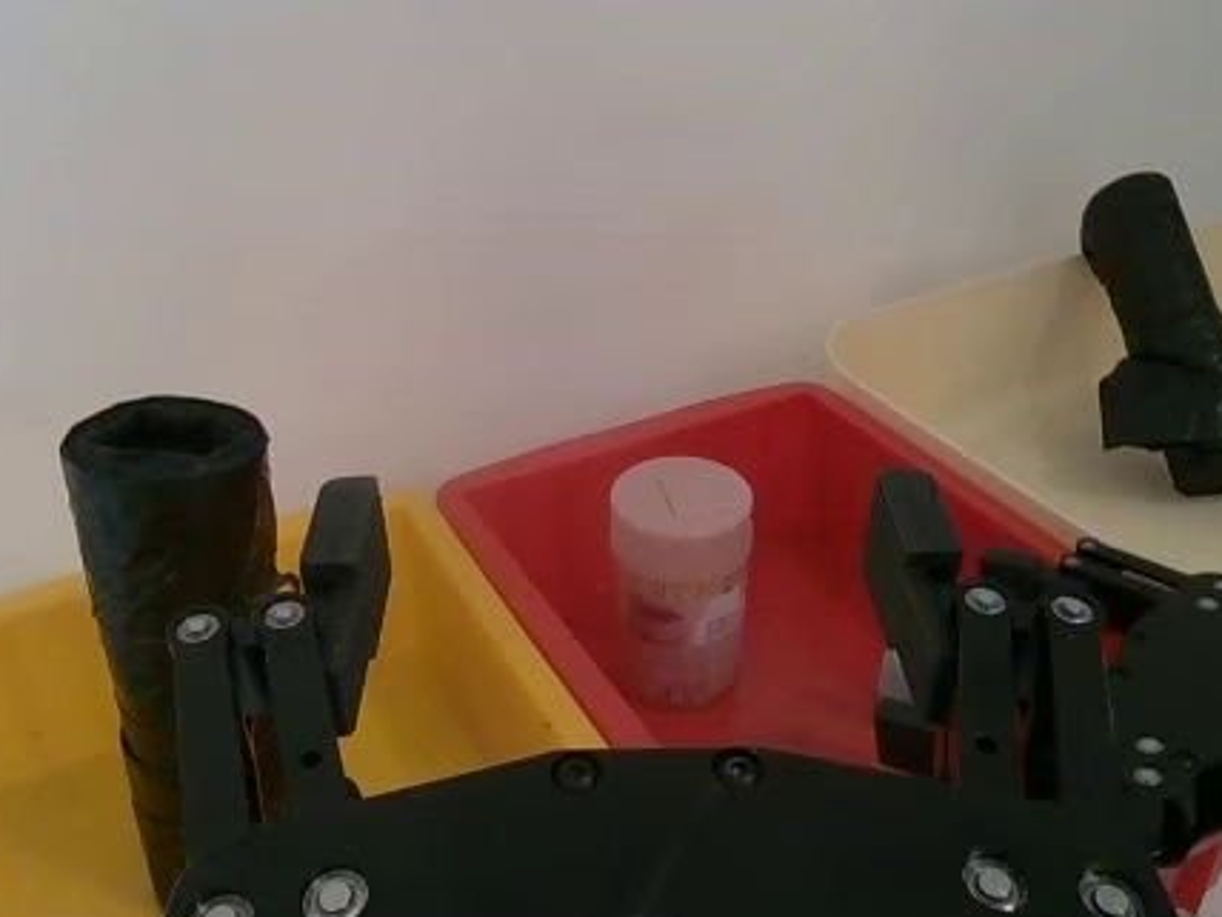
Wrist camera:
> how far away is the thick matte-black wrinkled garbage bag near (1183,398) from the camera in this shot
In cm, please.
50.2cm.
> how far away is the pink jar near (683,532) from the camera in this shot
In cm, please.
38.9cm.
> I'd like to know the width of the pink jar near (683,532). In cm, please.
4.5cm.
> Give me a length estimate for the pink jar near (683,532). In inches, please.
3.7in.
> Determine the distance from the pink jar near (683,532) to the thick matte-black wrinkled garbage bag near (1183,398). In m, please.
0.264m.
